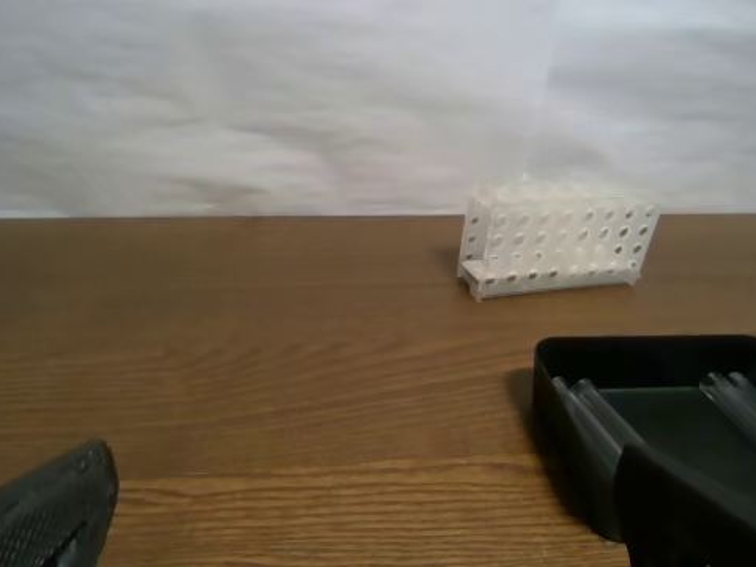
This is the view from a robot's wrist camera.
(1) Is the rack seen at (x=558, y=238) narrow enough for gripper fingers that max out at 4 centimetres? True or false?
Solution: false
(2) Is the rack seen at (x=558, y=238) supposed to come closer to the camera or go farther from the camera to get to the tray seen at (x=559, y=424)?
Solution: closer
(3) If the tray seen at (x=559, y=424) is your reference, is the rack seen at (x=558, y=238) up or down in this image?
Solution: up
